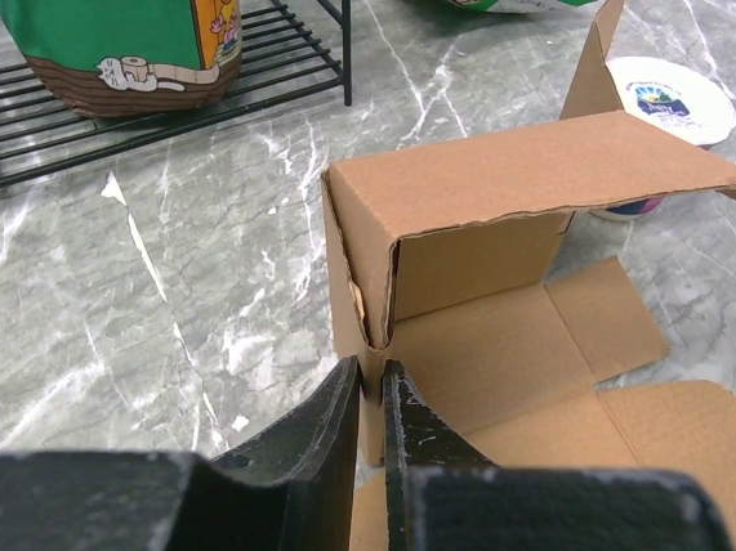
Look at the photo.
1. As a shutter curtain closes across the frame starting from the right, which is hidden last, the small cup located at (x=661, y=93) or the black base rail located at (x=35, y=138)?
the black base rail
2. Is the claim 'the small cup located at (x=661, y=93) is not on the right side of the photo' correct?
no
